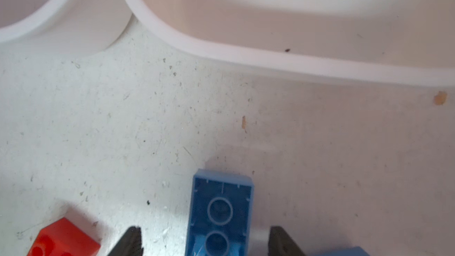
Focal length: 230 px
Q1. If I put my fingers on the right side of the blue lego at (218, 231), from the camera's view, are they between the blue lego at (218, 231) and the red lego at (62, 253)?
(a) no (b) yes
A1. a

Q2. If this photo were flipped vertically, which side would the red lego at (62, 253) be on, right or left?
(a) left (b) right
A2. a

